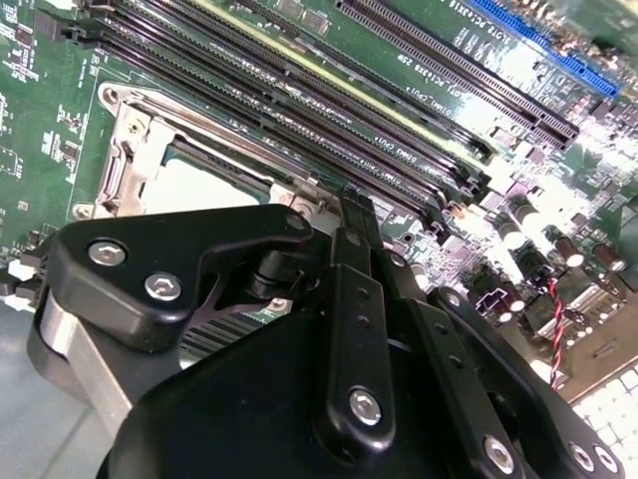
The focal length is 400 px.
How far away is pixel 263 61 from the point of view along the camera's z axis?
13.0cm

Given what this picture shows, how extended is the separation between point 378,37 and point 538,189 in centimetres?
8.2

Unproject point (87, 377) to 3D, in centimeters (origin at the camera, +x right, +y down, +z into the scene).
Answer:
(-4.2, 2.5, 7.1)

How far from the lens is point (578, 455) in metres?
0.078

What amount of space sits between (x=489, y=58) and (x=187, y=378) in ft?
0.421

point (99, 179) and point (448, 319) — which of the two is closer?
point (448, 319)

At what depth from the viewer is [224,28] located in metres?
0.125

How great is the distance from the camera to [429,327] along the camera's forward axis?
0.295 feet

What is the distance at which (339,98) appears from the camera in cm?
13.5

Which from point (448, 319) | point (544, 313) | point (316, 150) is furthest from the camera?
point (544, 313)

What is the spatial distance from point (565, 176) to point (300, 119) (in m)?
0.101

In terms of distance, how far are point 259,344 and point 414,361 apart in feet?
0.117

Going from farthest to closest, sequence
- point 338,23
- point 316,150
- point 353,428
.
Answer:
point 316,150 → point 338,23 → point 353,428

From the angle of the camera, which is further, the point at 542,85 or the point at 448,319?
the point at 542,85

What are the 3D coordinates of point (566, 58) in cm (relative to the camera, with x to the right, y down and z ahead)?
(7.6, -5.5, 11.9)

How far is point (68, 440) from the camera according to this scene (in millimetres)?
161

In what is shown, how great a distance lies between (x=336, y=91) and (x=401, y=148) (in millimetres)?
31

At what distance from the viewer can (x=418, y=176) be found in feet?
0.481

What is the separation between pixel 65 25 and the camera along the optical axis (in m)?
0.116

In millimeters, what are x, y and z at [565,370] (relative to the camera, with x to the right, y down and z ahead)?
(103, 55, 162)

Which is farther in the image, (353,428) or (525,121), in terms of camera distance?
(525,121)

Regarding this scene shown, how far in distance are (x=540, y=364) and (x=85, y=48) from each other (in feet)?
0.659

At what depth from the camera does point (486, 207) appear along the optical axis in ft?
0.442
